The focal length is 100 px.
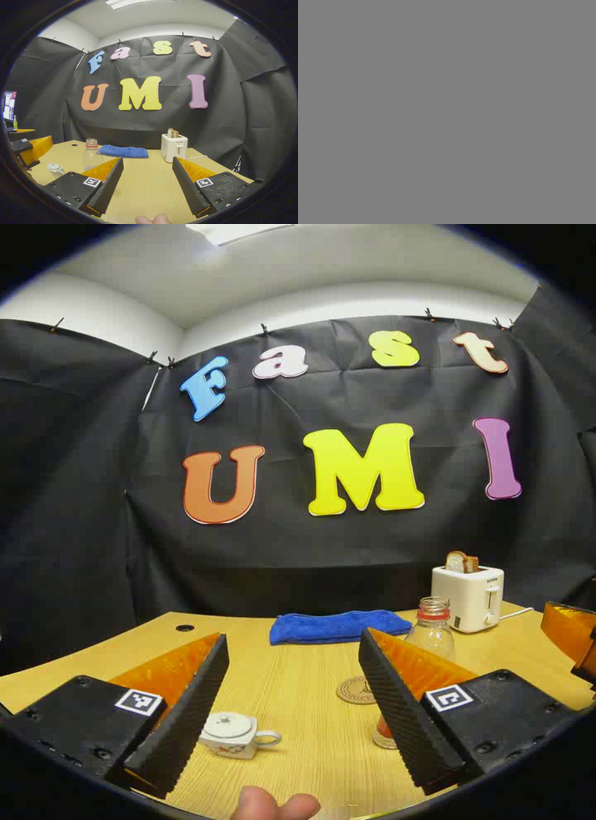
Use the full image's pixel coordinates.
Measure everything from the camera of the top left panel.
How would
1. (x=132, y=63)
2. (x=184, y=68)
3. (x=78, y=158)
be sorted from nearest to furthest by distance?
(x=78, y=158), (x=184, y=68), (x=132, y=63)

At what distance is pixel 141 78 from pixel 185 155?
77.2 cm

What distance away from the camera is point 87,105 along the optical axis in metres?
0.882

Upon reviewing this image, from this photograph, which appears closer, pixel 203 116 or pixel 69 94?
pixel 203 116

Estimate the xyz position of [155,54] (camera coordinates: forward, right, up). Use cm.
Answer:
(87.4, 6.9, 68.0)

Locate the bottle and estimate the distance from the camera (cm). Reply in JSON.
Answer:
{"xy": [91, 154], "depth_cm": 18.8}

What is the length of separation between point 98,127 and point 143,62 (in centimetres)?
84.1

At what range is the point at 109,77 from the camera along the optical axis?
0.908 meters

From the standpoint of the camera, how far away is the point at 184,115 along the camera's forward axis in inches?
28.17

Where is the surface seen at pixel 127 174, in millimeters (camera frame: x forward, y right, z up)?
(376, -103, -335)

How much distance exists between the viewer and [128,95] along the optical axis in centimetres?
82.9

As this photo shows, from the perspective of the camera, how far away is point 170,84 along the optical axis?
771 mm

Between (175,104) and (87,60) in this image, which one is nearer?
(175,104)

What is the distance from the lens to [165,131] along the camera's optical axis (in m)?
0.743

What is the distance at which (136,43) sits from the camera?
0.952 m

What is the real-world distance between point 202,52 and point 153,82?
66.7 centimetres

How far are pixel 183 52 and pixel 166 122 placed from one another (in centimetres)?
82.6

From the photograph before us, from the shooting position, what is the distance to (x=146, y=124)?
767 mm
